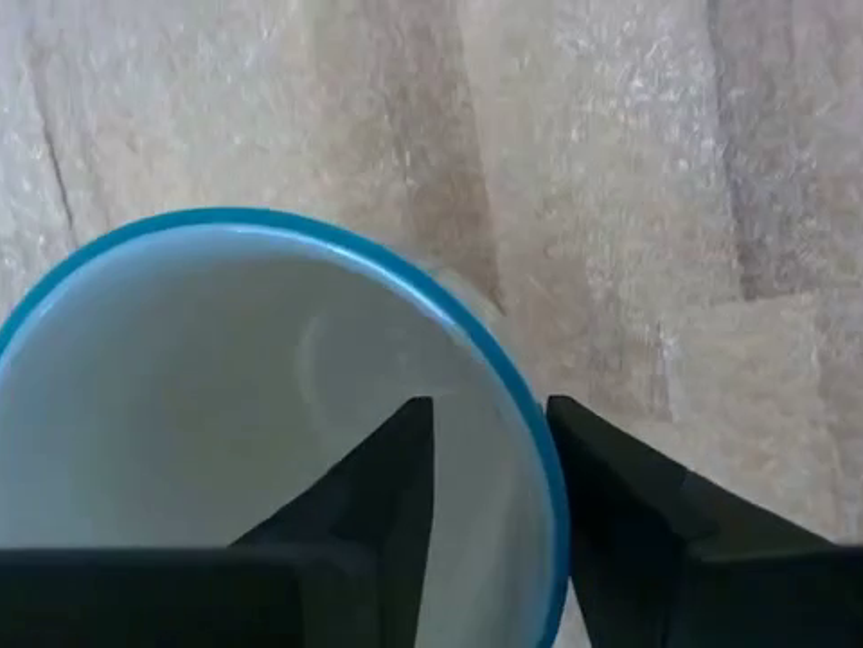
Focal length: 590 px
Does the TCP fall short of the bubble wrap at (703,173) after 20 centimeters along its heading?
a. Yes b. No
b.
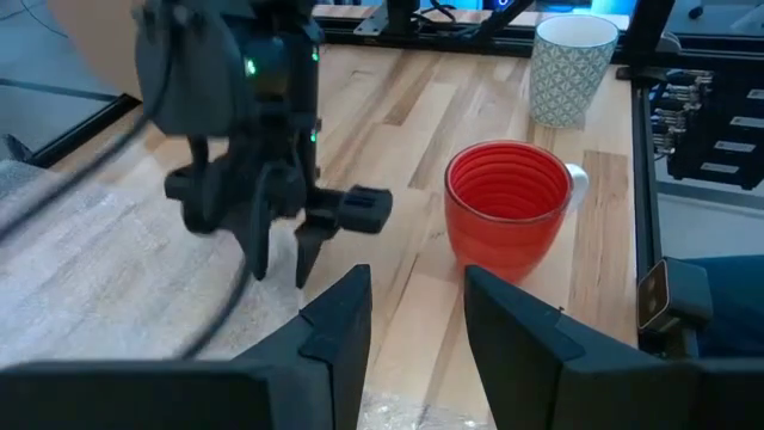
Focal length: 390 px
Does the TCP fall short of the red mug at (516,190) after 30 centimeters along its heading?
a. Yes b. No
b.
